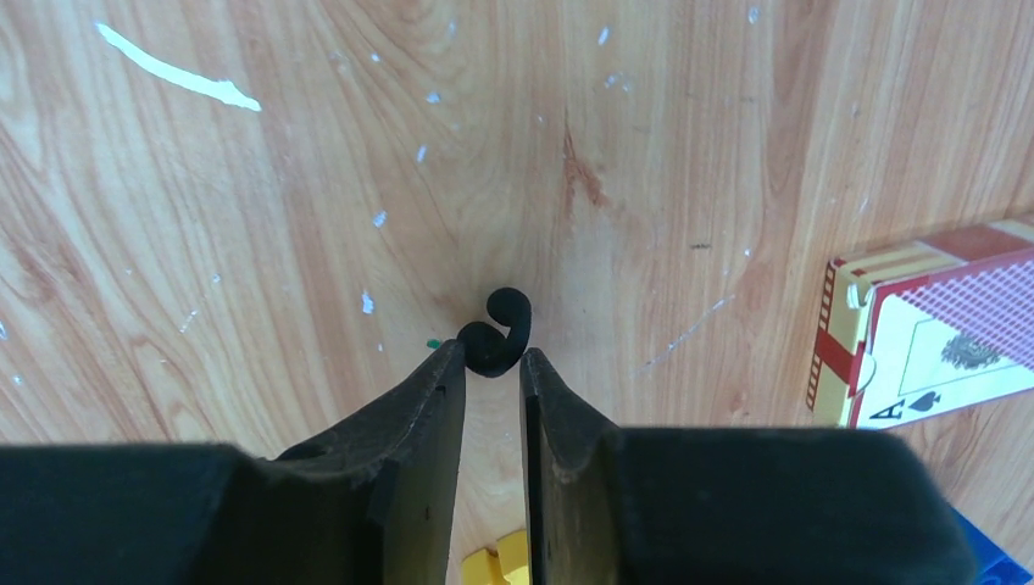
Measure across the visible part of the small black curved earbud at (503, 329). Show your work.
Physical size: about 2.7 cm
Endpoints: (469, 369), (528, 300)
Apparent size = sqrt((528 - 469)^2 + (369 - 300)^2) = 91 px
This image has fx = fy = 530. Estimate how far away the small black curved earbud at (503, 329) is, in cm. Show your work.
Distance from the camera = focal length * physical size / apparent size = 530 * 2.7 / 91 = 15.7 cm
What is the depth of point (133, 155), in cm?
12.4
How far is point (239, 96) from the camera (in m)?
0.122
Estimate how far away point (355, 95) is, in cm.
12.7
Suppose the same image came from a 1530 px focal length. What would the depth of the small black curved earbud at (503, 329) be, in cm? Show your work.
Distance from the camera = focal length * physical size / apparent size = 1530 * 2.7 / 91 = 45.4 cm
